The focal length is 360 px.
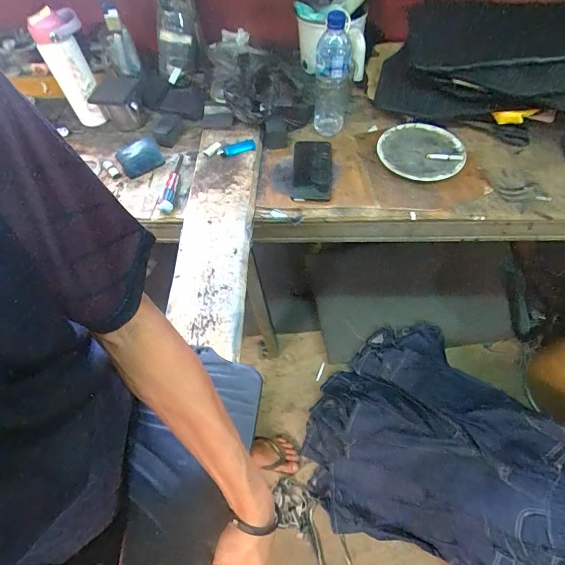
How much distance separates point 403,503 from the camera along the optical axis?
1028 mm

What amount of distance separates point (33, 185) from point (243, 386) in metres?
0.348

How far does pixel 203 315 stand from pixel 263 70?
575 millimetres

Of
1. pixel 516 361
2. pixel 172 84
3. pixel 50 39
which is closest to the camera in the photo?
pixel 50 39

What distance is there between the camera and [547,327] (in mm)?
1352

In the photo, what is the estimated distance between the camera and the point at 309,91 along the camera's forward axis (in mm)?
793

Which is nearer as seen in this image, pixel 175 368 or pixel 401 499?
pixel 175 368

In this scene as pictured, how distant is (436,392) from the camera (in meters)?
1.123

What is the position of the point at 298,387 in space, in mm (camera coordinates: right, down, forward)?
(60, 387, 1316)

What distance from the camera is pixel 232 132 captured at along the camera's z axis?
0.779 metres

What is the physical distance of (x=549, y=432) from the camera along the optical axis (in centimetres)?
89.6

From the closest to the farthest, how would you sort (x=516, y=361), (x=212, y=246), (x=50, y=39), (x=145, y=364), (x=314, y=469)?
1. (x=145, y=364)
2. (x=212, y=246)
3. (x=50, y=39)
4. (x=314, y=469)
5. (x=516, y=361)

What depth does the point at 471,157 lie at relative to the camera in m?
0.722

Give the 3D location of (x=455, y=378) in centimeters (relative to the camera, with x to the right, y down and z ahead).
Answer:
(55.0, 30.8, 113.4)

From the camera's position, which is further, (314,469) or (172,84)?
(314,469)

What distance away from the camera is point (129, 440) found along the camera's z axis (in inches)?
18.42

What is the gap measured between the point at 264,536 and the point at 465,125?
869mm

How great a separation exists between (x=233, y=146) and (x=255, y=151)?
0.158 ft

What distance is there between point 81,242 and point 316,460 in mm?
1115

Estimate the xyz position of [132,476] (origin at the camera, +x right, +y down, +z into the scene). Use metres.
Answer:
(-0.188, 0.244, 0.450)

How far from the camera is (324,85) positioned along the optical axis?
73.3cm

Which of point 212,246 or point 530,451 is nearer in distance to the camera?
point 212,246

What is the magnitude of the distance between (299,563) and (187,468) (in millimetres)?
894
